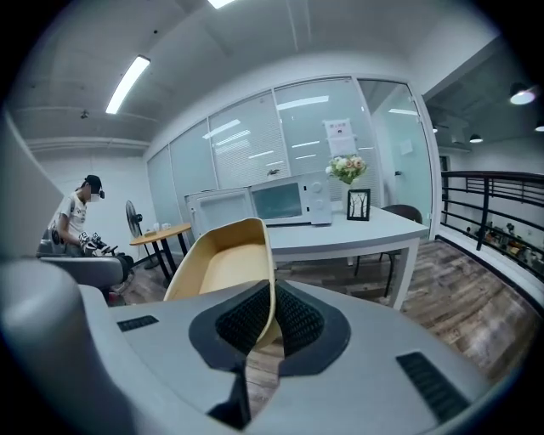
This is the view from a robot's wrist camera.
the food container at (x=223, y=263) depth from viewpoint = 17 centimetres
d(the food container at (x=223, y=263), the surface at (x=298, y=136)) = 167 centimetres
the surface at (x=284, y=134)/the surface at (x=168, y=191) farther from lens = The surface at (x=168, y=191)
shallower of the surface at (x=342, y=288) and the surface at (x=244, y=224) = The surface at (x=244, y=224)
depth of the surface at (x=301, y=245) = 44 centimetres
